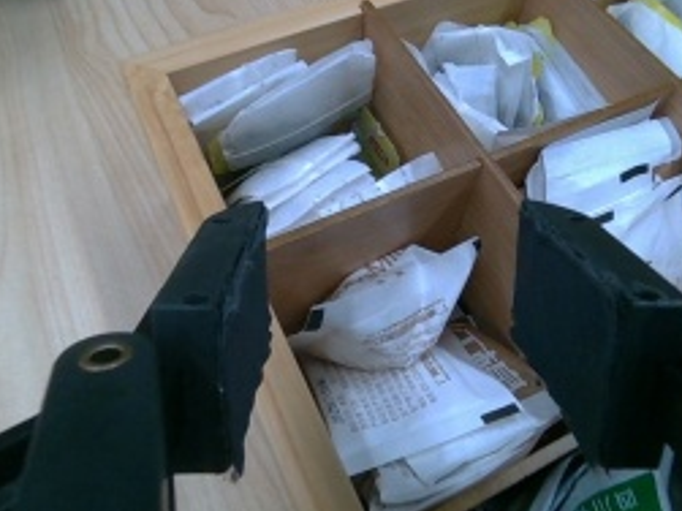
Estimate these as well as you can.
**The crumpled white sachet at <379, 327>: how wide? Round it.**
3cm.

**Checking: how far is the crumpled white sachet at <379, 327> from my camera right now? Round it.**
16cm.

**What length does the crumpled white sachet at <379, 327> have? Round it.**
5cm.

